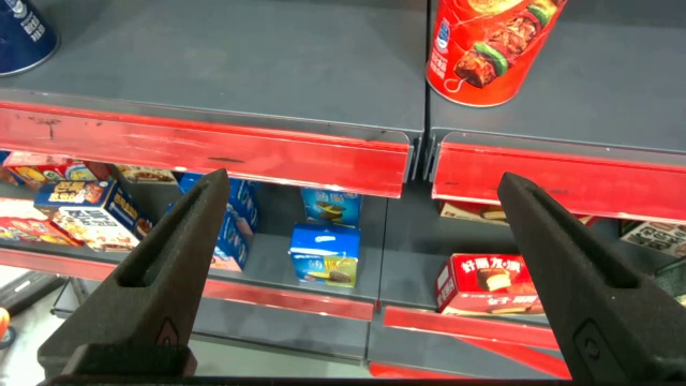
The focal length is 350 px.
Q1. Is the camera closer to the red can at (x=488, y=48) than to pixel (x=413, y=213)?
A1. yes

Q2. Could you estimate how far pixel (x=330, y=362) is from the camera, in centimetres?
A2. 88.2 cm

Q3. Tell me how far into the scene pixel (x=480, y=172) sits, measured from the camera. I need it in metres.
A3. 0.227 m

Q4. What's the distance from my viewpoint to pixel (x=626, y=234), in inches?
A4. 21.9 in

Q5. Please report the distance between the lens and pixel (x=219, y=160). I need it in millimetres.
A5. 253 mm

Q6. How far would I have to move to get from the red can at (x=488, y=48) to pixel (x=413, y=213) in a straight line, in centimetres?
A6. 46.9 cm

